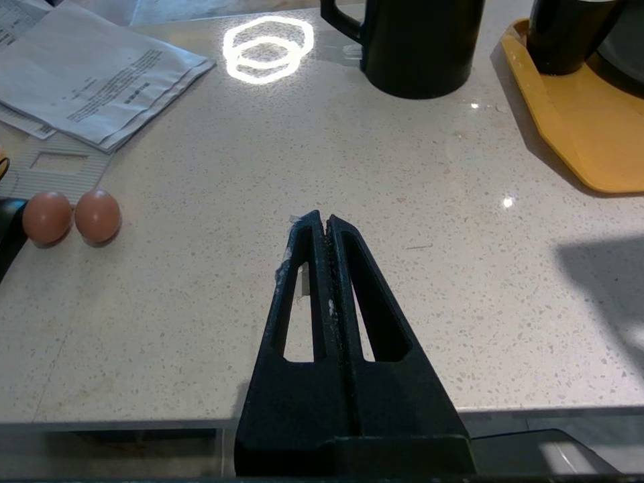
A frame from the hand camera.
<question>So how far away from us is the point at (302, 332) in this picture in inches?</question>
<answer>14.7 inches.</answer>
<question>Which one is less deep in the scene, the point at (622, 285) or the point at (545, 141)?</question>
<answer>The point at (622, 285).</answer>
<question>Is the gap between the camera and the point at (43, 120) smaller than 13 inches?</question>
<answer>No.</answer>
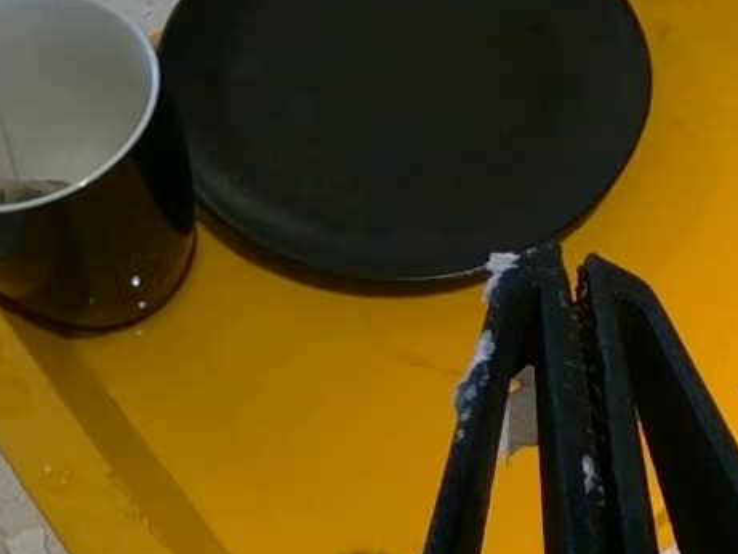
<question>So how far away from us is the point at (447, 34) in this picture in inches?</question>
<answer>17.9 inches.</answer>
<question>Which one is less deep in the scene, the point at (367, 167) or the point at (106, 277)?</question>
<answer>The point at (106, 277).</answer>
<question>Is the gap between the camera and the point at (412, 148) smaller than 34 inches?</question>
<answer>Yes.</answer>
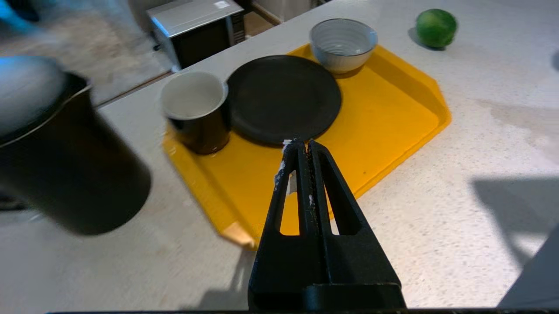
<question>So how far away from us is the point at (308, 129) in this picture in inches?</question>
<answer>17.7 inches.</answer>
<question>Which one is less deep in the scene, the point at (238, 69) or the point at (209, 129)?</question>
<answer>The point at (209, 129).</answer>
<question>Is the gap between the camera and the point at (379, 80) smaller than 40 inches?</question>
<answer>Yes.</answer>
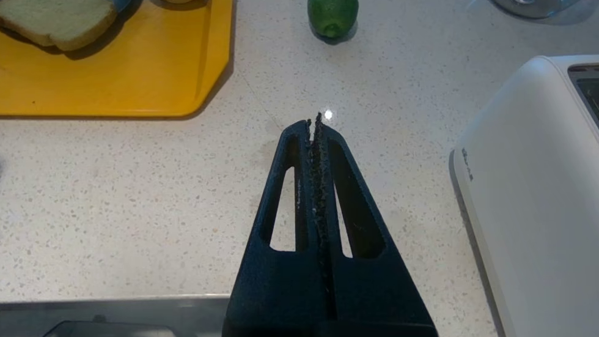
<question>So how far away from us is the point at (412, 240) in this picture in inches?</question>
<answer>15.4 inches.</answer>
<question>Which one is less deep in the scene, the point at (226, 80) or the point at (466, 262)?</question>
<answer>The point at (466, 262).</answer>
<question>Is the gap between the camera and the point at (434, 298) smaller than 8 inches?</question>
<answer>No.</answer>
